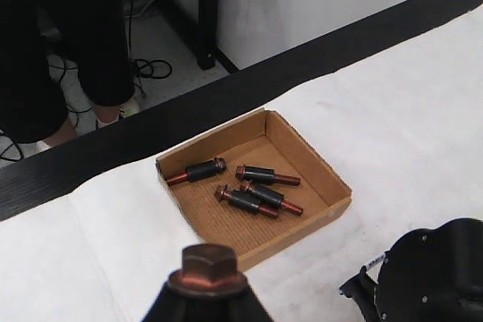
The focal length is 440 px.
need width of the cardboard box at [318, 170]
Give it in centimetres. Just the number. 16
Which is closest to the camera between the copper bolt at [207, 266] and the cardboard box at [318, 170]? copper bolt
